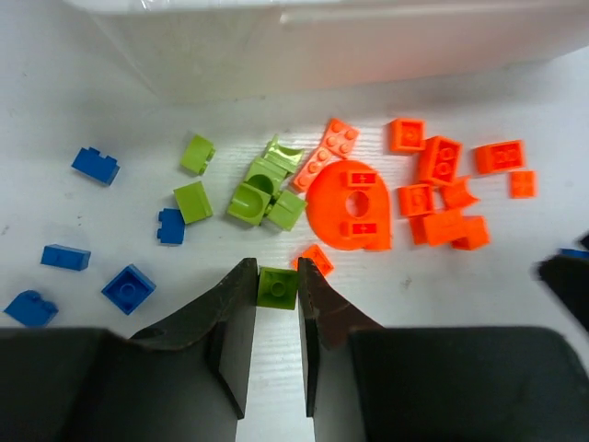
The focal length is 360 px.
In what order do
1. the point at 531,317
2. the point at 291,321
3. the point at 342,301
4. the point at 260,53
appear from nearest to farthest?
the point at 342,301 → the point at 260,53 → the point at 291,321 → the point at 531,317

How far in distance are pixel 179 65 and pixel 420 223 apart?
0.14 metres

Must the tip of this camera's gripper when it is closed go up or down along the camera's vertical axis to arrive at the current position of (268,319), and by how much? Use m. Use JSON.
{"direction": "down", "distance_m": 0.031}

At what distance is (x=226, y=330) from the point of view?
0.08 metres

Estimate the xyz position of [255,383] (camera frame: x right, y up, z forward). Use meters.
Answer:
(-0.021, -0.079, 0.179)

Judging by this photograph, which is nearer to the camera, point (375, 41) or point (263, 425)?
point (375, 41)

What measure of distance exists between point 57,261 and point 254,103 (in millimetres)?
113

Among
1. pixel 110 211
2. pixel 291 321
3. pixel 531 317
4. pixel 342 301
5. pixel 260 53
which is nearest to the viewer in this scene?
pixel 342 301

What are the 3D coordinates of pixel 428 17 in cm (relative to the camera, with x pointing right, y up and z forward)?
(4.2, 6.6, 11.3)

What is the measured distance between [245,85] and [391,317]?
0.14m

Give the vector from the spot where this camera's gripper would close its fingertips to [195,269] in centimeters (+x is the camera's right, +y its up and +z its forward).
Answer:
(-4.2, -0.4, 2.2)

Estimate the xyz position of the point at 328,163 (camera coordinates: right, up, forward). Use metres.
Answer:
(0.016, 0.032, 0.186)

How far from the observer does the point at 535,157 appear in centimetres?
21.9

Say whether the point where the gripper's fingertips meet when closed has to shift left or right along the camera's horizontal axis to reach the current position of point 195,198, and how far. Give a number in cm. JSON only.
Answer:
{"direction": "left", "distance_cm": 3.8}

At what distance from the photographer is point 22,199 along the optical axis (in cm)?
15.4

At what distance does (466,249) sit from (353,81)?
0.11 meters

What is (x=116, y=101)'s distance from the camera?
0.16 meters

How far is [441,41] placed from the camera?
14.0 cm

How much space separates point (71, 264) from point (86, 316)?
26 mm

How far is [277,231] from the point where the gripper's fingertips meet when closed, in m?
0.03

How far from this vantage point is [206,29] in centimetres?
9.4

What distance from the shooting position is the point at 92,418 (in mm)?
32

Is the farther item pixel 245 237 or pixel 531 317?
pixel 531 317

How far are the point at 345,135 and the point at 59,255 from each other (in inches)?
5.61

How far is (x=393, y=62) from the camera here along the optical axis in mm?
157

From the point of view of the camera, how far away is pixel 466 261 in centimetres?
20.8

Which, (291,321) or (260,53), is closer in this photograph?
(260,53)
